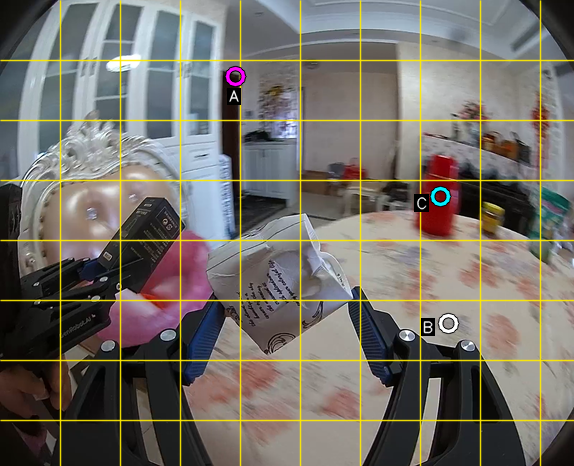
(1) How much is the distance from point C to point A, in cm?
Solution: 331.6 cm
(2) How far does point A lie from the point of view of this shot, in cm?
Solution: 259.2 cm
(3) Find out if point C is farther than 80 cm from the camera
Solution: no
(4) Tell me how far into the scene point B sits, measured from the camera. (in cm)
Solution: 25.4 cm
